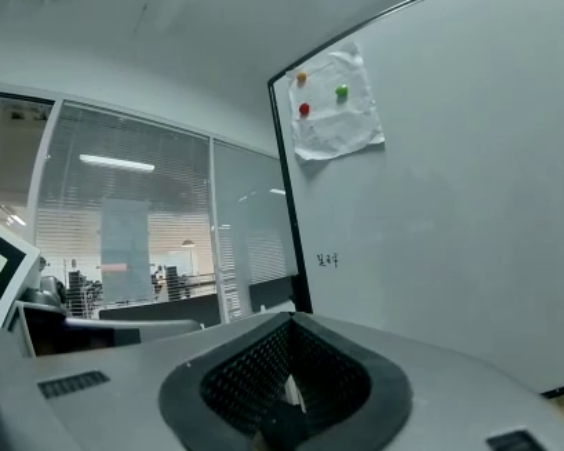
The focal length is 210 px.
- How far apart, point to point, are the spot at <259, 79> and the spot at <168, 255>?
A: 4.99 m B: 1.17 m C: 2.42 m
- C
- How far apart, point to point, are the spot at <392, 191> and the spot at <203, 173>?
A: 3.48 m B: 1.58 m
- B
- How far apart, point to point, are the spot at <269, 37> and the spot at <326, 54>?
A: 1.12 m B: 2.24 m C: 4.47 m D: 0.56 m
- B
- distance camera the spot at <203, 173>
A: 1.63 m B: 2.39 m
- A
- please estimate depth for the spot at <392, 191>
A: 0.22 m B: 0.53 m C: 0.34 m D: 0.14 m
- C
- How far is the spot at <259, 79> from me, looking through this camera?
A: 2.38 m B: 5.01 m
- A
